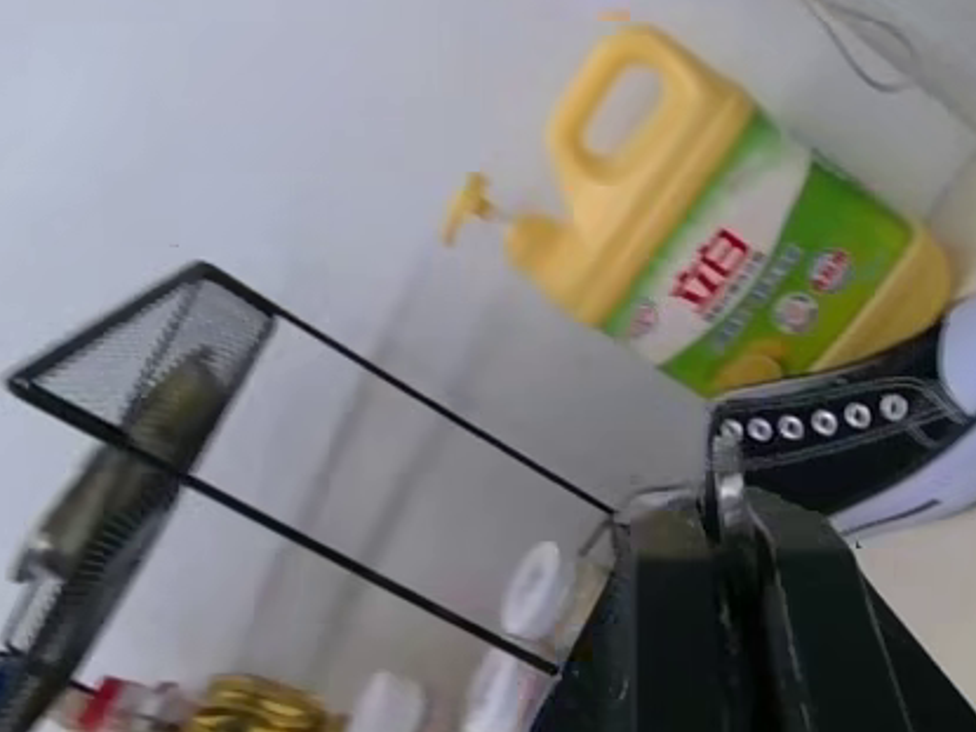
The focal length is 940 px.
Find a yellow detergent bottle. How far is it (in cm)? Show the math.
Location: (716, 248)
Endpoints: (639, 351), (796, 142)
Size in the image = √((796 - 639)² + (351 - 142)²) = 261 px
Real size ≈ 13.4 cm
Distance from the camera = focal length · real size / size in the image = 940 · 13.4 / 261 = 48.3 cm
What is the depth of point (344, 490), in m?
0.640
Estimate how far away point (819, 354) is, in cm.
49.4
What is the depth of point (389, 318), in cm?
58.9
